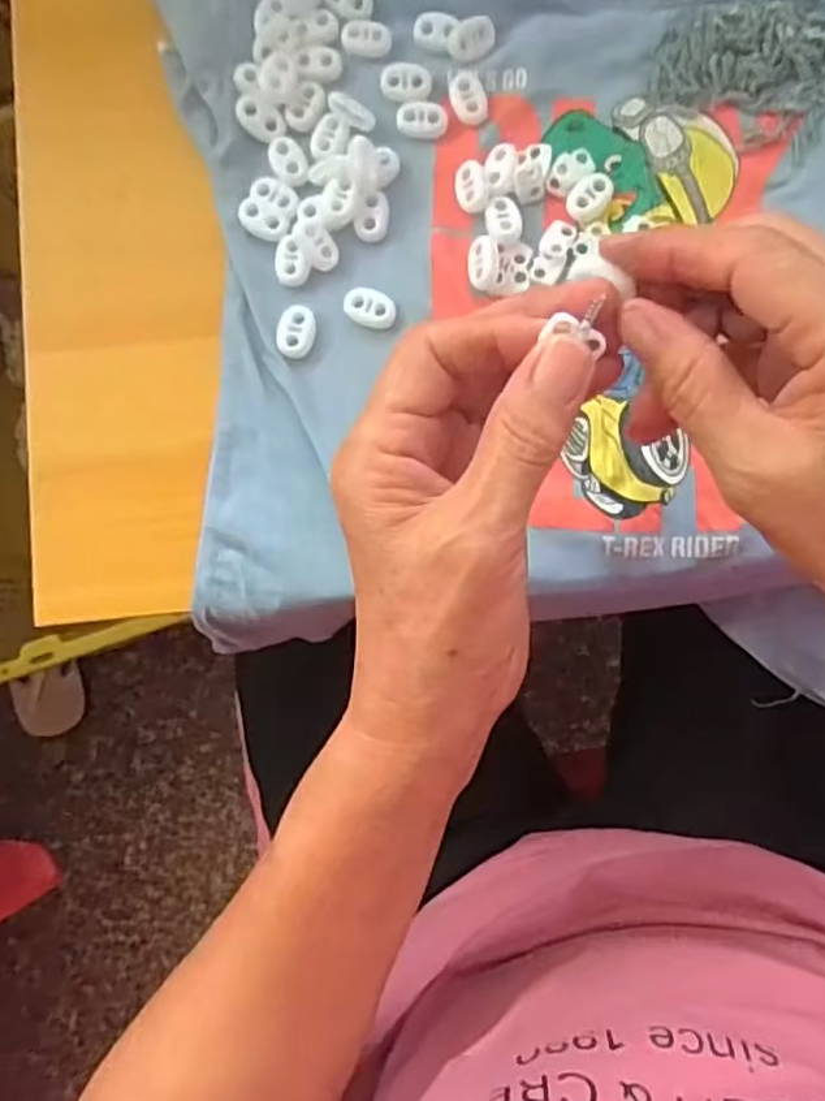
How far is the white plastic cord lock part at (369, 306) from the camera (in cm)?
33.2
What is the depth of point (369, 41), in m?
0.343
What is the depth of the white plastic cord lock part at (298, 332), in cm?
33.1
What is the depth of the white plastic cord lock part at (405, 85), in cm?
34.2
